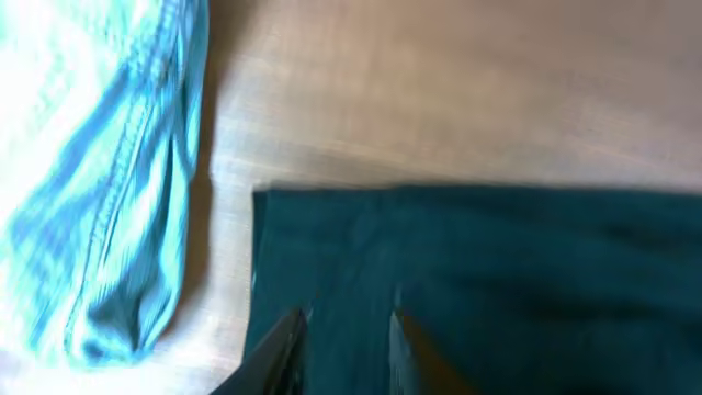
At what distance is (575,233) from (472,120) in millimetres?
109

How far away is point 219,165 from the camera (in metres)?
0.230

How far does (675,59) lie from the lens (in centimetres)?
26.1

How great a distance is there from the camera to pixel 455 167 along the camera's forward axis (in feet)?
0.802

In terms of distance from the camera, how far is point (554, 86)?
0.252 metres

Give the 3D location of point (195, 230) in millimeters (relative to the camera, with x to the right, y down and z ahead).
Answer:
(-100, 21, 227)

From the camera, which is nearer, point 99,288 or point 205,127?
point 99,288

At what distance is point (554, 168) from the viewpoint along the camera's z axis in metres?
0.251

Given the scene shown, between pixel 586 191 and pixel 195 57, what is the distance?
27.5cm

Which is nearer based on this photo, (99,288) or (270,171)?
(99,288)

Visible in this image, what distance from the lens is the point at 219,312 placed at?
0.229m

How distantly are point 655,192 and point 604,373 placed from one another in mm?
136

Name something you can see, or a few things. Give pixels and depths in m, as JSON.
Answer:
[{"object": "dark cloth", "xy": [495, 286], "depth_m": 0.243}, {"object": "shorts", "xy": [99, 188], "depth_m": 0.186}]

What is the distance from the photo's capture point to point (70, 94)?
0.174 m

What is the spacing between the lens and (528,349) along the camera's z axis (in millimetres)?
245

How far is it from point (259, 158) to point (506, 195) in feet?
0.558

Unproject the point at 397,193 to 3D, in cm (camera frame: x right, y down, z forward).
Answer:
(3.1, -0.3, 24.0)
